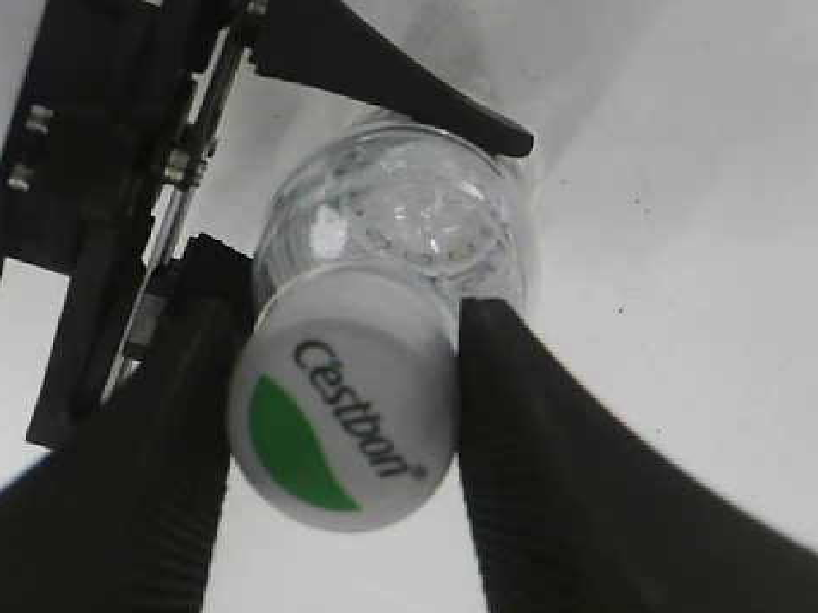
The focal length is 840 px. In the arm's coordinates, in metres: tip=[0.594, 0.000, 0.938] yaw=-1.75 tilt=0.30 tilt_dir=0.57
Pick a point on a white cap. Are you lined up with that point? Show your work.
White cap: at (344, 402)
Spot straight below the gripper: (348, 365)
Offset right in the image ≈ 0.003 m
Offset up in the image ≈ 0.003 m
Image right, in the arm's axes = (cos(yaw), sin(yaw)) = (cos(-1.75), sin(-1.75)) = (-0.178, -0.984)
Image up, in the arm's axes = (-sin(yaw), cos(yaw)) = (0.984, -0.178)
Move = offset right * image right + offset up * image up = 0.003 * (-0.178, -0.984) + 0.003 * (0.984, -0.178) = (0.002, -0.003) m
New position = tip + move = (0.594, 0.000) + (0.002, -0.003) = (0.596, -0.003) m
Distance to move = sqrt(0.002^2 + (-0.003)^2) = 0.004 m
Lined up (within 0.02 m)? 0.004 < 0.02, so yes
